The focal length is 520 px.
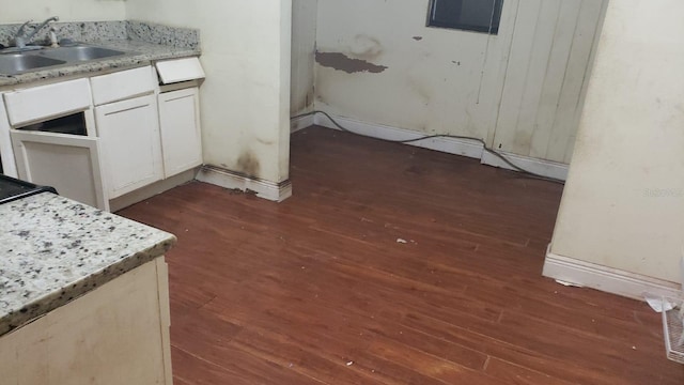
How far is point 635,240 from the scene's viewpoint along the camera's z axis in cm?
248

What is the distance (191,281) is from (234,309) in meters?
0.31

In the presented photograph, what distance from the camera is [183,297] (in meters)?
2.36

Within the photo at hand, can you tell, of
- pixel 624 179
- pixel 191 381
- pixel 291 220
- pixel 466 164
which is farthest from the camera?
pixel 466 164

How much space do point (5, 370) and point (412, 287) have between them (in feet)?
6.45

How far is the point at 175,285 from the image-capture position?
2.44 meters

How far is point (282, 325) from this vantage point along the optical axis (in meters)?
2.21

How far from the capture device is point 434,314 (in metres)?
2.33

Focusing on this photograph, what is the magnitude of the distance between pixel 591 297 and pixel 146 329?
2.23 metres

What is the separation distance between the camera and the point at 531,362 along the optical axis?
2.08 meters

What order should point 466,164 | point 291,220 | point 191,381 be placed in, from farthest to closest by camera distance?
1. point 466,164
2. point 291,220
3. point 191,381

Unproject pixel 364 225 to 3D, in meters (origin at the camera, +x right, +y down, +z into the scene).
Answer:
(0.14, 0.20, 3.13)

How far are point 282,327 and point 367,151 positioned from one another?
249 centimetres

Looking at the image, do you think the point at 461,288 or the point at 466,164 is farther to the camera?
the point at 466,164

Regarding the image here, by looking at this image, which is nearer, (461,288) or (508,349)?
(508,349)

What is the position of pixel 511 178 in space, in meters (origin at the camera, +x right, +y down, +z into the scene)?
(1.31, -0.11, 4.01)

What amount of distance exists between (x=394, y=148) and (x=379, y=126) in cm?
32

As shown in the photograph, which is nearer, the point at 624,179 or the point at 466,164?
the point at 624,179

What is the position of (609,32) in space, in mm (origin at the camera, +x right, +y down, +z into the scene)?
(1162, -694, 2256)

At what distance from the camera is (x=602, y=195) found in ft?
8.13

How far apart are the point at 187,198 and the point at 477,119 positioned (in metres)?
2.40

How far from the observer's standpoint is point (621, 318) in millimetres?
2396

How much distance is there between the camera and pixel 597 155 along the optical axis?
243 cm
